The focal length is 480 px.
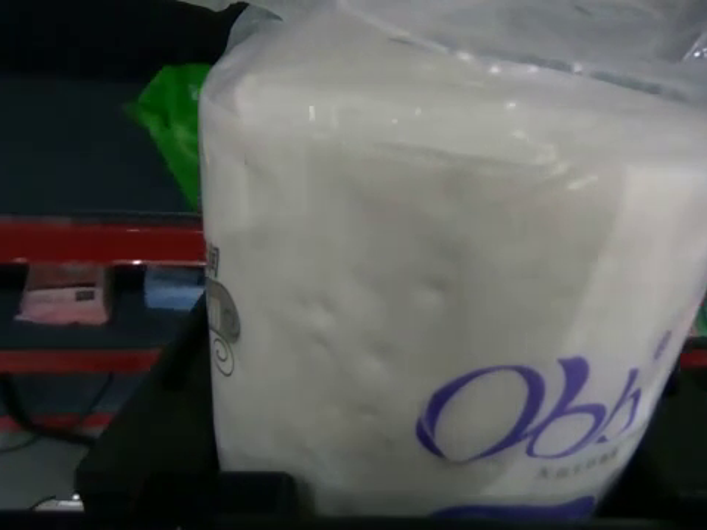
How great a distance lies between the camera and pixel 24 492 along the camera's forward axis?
3.536ft

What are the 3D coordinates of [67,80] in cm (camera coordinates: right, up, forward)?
(-25.1, 16.2, 42.5)

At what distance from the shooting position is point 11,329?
2.414 ft

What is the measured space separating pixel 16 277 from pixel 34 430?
0.520 meters

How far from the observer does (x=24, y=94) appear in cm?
41.4

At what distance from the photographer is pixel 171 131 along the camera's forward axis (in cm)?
29.1

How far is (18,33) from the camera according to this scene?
16.08 inches

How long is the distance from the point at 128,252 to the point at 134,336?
41.6 centimetres

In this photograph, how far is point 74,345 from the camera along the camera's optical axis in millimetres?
741

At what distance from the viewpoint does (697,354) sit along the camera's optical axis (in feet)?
2.832

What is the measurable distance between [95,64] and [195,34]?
9.4 centimetres

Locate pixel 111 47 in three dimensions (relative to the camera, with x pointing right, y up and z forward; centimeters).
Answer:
(-21.7, 19.5, 43.5)

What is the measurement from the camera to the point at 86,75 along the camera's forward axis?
1.406ft

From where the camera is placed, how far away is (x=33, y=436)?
3.659ft

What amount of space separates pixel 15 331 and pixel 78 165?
1.588 feet

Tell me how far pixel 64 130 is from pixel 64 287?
41.2 cm

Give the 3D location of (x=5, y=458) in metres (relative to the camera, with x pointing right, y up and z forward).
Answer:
(-0.786, -0.438, 1.096)

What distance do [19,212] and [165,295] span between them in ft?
1.306
